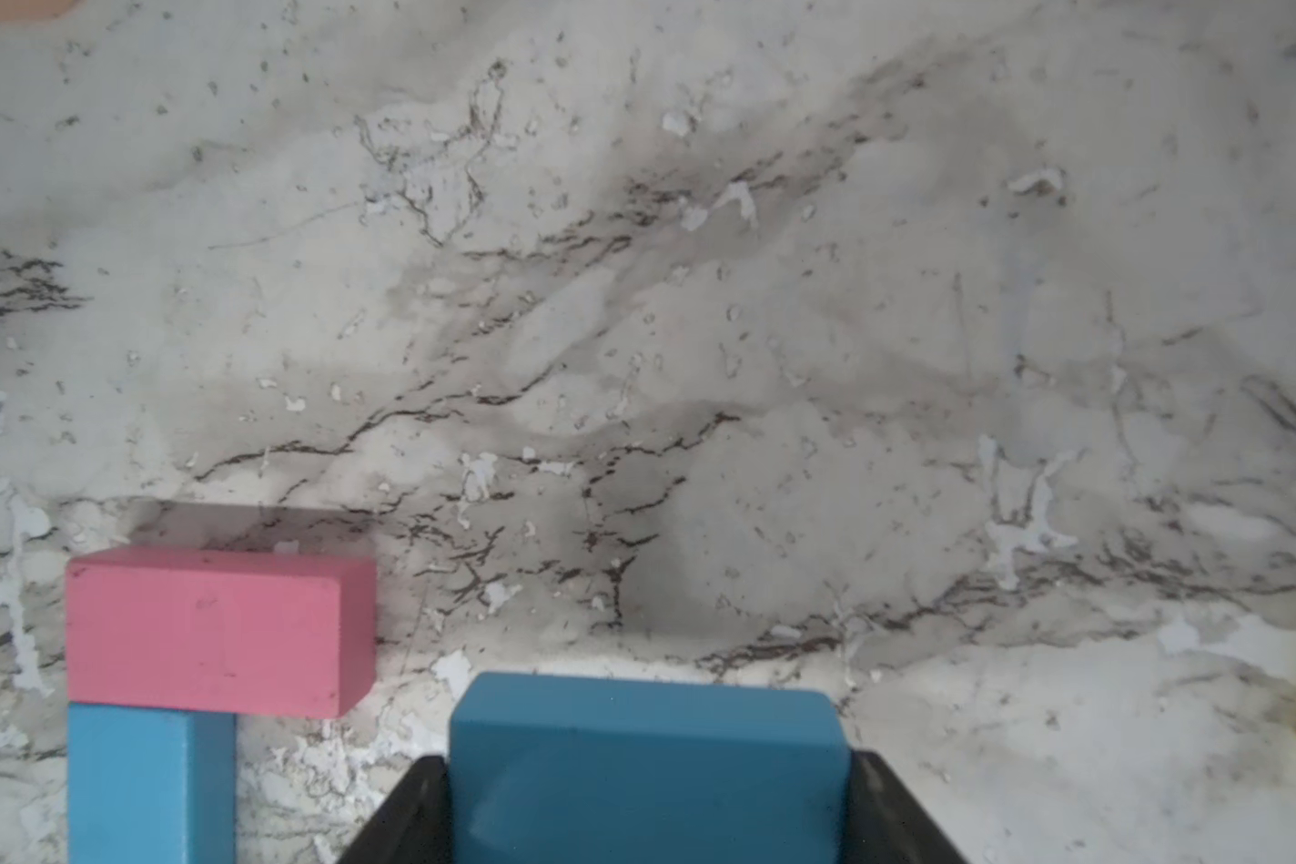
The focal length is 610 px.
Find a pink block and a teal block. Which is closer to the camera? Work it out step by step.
Pink block: at (216, 632), depth ≈ 12.6 cm
Teal block: at (647, 803), depth ≈ 8.7 cm
Compare the depths: 8.7 < 12.6
Answer: teal block
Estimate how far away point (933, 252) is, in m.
0.129
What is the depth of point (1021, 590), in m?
0.131
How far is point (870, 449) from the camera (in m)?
0.131
